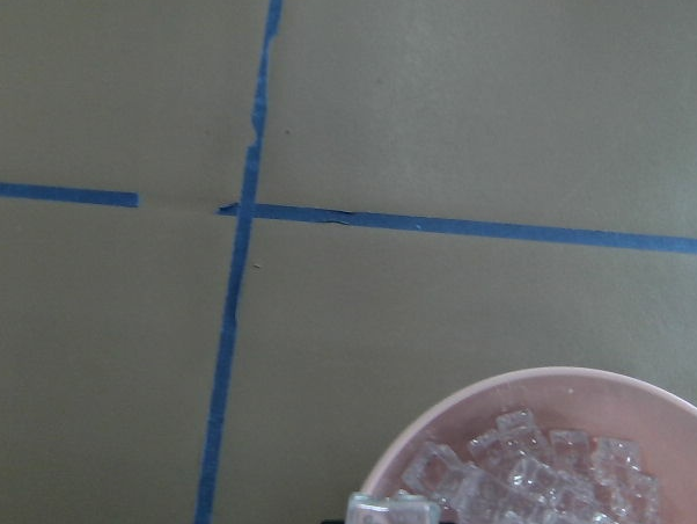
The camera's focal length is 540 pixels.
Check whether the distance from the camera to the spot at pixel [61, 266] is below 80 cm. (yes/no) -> yes
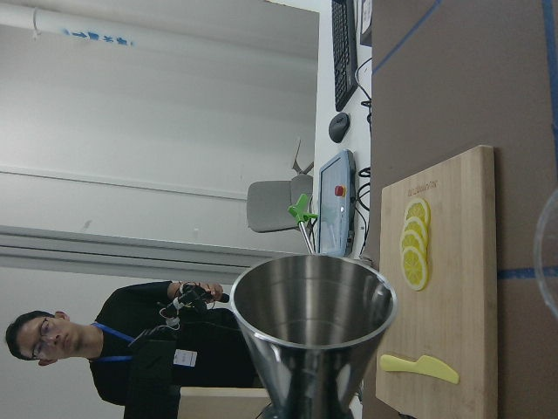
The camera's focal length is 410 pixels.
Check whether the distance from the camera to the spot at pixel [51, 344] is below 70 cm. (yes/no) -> no
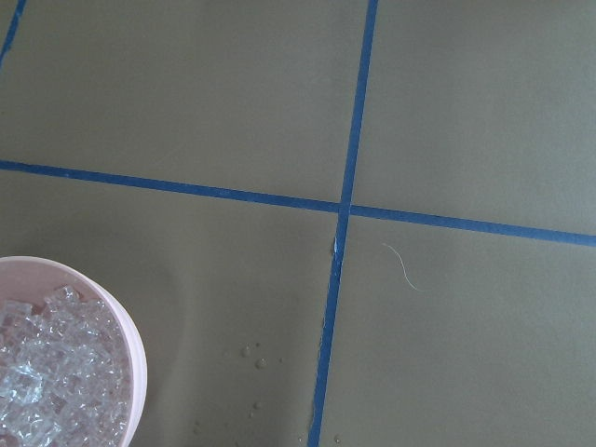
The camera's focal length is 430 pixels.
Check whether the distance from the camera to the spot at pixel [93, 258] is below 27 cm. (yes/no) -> no
